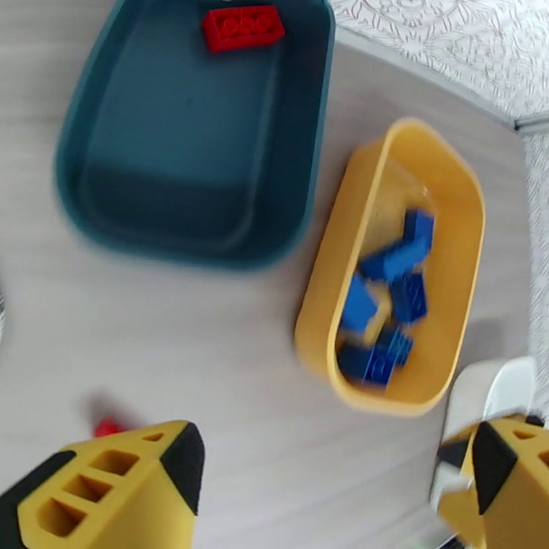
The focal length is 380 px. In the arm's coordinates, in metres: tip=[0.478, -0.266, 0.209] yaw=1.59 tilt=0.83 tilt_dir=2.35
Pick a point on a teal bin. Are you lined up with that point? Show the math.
Teal bin: pixel (187, 159)
Going straight down, the gripper lands at: (152, 352)
Gap right in the picture ≈ 0.021 m
Gap up in the picture ≈ 0.138 m
Picture right, in the arm's axes = (cos(yaw), sin(yaw)) = (cos(1.59), sin(1.59)) = (-0.019, 1.000)
Picture up, in the arm's axes = (-sin(yaw), cos(yaw)) = (-1.000, -0.019)
Move = gap right × picture right + gap up × picture up = 0.021 × (-0.019, 1.000) + 0.138 × (-1.000, -0.019) = (-0.138, 0.018) m
Target = tip + move = (0.478, -0.266) + (-0.138, 0.018) = (0.340, -0.248) m
Length of the move = √((-0.138)² + 0.018²) = 0.139 m
Lined up (within 0.02 m)? 0.139 ≥ 0.02, so no
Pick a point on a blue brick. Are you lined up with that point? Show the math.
Blue brick: pixel (387, 264)
Going straight down, the gripper lands at: (152, 352)
Gap right in the picture ≈ 0.192 m
Gap up in the picture ≈ 0.068 m
Picture right, in the arm's axes = (cos(yaw), sin(yaw)) = (cos(1.59), sin(1.59)) = (-0.019, 1.000)
Picture up, in the arm's axes = (-sin(yaw), cos(yaw)) = (-1.000, -0.019)
Move = gap right × picture right + gap up × picture up = 0.192 × (-0.019, 1.000) + 0.068 × (-1.000, -0.019) = (-0.072, 0.191) m
Target = tip + move = (0.478, -0.266) + (-0.072, 0.191) = (0.406, -0.075) m
Length of the move = √((-0.072)² + 0.191²) = 0.204 m
Lined up (within 0.02 m)? 0.204 ≥ 0.02, so no
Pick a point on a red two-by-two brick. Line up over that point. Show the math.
Red two-by-two brick: pixel (255, 25)
Going straight down, the gripper lands at: (152, 352)
Gap right in the picture ≈ 0.054 m
Gap up in the picture ≈ 0.264 m
Picture right, in the arm's axes = (cos(yaw), sin(yaw)) = (cos(1.59), sin(1.59)) = (-0.019, 1.000)
Picture up, in the arm's axes = (-sin(yaw), cos(yaw)) = (-1.000, -0.019)
Move = gap right × picture right + gap up × picture up = 0.054 × (-0.019, 1.000) + 0.264 × (-1.000, -0.019) = (-0.265, 0.049) m
Target = tip + move = (0.478, -0.266) + (-0.265, 0.049) = (0.213, -0.217) m
Length of the move = √((-0.265)² + 0.049²) = 0.269 m
Lined up before the move (within 0.02 m)? 0.269 ≥ 0.02, so no
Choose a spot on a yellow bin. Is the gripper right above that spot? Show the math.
Yellow bin: pixel (410, 168)
Going straight down, the gripper lands at: (152, 352)
Gap right in the picture ≈ 0.239 m
Gap up in the picture ≈ 0.168 m
Picture right, in the arm's axes = (cos(yaw), sin(yaw)) = (cos(1.59), sin(1.59)) = (-0.019, 1.000)
Picture up, in the arm's axes = (-sin(yaw), cos(yaw)) = (-1.000, -0.019)
Move = gap right × picture right + gap up × picture up = 0.239 × (-0.019, 1.000) + 0.168 × (-1.000, -0.019) = (-0.173, 0.236) m
Target = tip + move = (0.478, -0.266) + (-0.173, 0.236) = (0.305, -0.030) m
Length of the move = √((-0.173)² + 0.236²) = 0.293 m
Lined up (within 0.02 m)? 0.293 ≥ 0.02, so no
